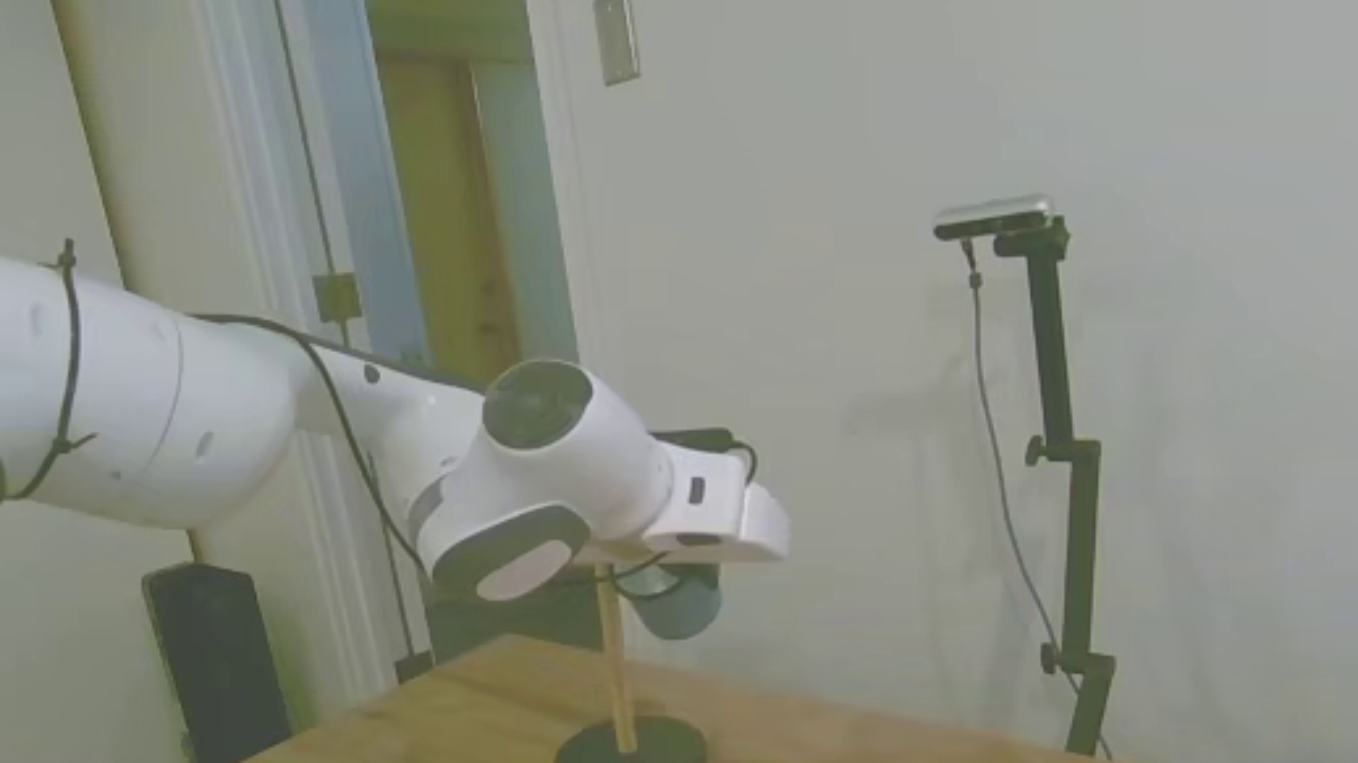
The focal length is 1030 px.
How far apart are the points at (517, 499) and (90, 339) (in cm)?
26.4
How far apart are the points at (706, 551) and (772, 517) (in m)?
0.063
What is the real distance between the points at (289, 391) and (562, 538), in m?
0.198
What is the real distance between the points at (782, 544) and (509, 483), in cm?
23.9
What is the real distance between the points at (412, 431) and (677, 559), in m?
0.240
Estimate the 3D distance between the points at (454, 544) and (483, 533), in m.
0.020
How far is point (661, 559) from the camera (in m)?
0.840
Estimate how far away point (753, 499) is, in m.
0.767
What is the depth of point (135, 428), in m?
0.476
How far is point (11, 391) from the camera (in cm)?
43.8
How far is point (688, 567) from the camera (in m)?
0.873
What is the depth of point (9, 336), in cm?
43.7
